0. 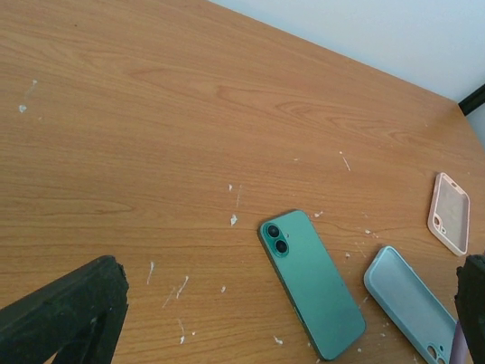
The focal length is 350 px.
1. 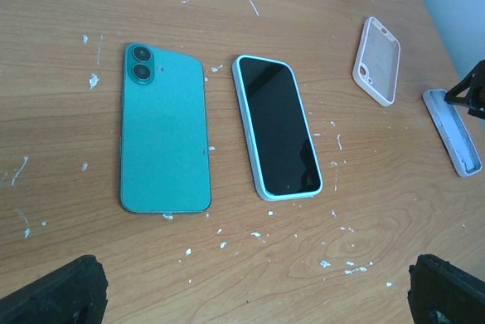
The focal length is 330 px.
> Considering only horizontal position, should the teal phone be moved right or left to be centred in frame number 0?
left
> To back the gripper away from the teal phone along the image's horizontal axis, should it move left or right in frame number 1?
right
